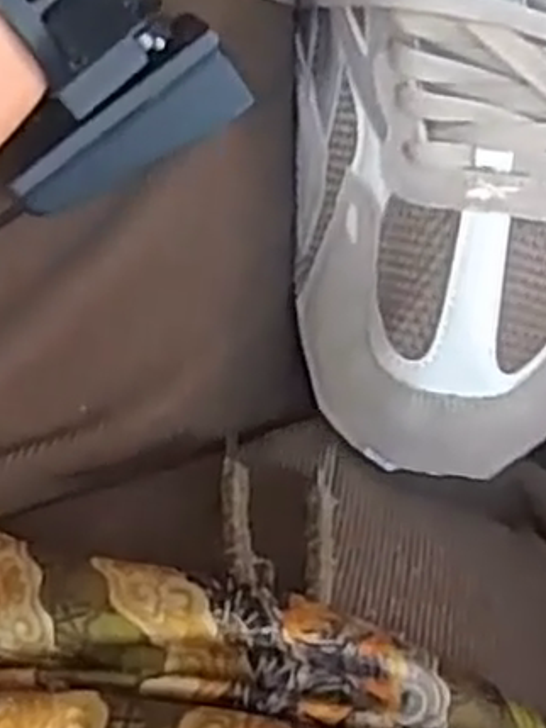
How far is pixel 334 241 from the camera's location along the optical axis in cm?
34.4

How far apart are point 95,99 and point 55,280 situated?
0.06 metres

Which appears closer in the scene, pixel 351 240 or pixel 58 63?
pixel 58 63

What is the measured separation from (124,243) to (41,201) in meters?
0.04

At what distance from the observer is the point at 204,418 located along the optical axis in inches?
13.77

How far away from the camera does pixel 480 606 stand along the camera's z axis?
0.32 meters

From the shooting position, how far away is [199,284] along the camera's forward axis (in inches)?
13.59

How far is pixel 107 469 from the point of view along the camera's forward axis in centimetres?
34.1

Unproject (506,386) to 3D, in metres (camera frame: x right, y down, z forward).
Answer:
(0.069, 0.006, 0.329)

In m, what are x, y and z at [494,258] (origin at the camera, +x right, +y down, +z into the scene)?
(0.064, -0.031, 0.323)

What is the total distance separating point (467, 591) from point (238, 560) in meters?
0.07

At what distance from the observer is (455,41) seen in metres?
0.32

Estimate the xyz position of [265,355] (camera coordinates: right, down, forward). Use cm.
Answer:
(-0.2, -0.3, 35.2)

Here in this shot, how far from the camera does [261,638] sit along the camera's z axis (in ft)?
0.90

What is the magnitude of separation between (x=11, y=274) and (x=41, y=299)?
1.2cm

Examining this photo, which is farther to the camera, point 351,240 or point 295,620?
point 351,240

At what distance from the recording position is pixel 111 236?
0.34 m

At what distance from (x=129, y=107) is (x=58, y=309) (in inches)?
2.70

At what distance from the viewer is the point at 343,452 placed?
1.162 feet

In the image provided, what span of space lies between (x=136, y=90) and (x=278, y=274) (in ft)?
0.26
